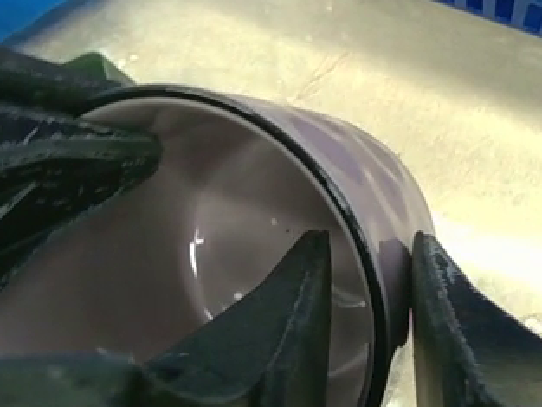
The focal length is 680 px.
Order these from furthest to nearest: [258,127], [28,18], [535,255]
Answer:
[28,18]
[535,255]
[258,127]

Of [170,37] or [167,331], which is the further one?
[170,37]

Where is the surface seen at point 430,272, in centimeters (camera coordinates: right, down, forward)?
(2.8, 1.2, 11.6)

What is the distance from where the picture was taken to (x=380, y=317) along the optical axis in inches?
4.71

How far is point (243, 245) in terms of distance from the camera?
0.192m

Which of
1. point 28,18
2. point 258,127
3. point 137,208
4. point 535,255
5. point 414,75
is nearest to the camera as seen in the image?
point 258,127

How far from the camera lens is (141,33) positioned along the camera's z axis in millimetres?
387

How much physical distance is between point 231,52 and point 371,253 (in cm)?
27.3

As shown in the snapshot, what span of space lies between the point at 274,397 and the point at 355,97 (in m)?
0.290

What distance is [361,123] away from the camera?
0.352 metres

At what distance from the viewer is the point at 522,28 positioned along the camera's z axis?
324mm

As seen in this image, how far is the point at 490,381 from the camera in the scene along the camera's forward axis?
0.222 ft

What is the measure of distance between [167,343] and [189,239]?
28 millimetres

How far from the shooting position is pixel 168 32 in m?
0.384

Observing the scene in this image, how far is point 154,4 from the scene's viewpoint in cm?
38.8

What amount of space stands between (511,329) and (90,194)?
0.092 meters

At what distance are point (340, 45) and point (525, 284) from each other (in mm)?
157

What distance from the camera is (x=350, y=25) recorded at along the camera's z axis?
0.360 metres

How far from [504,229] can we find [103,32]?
0.244m

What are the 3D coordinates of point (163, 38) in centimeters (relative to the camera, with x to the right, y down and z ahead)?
(-5.8, -9.1, 38.4)

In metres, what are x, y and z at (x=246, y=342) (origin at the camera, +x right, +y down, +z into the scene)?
(-0.003, 0.017, 0.089)

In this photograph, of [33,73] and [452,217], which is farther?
[452,217]

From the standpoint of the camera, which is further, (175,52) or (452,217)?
(175,52)
